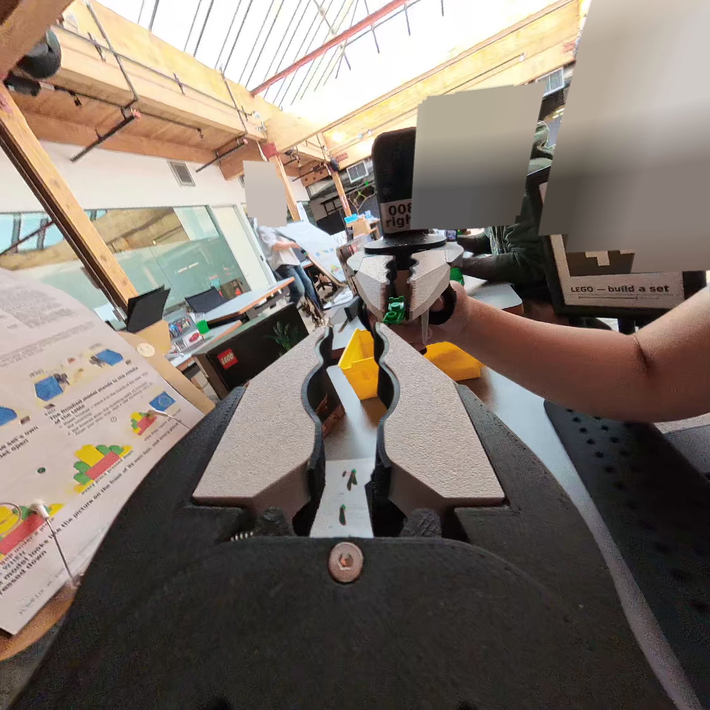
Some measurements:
the yellow bin located at (361,365) vs point (75,30) nearer - the yellow bin located at (361,365)
point (18,261) camera depth - 129 inches
point (464,308) range from camera - 12 inches
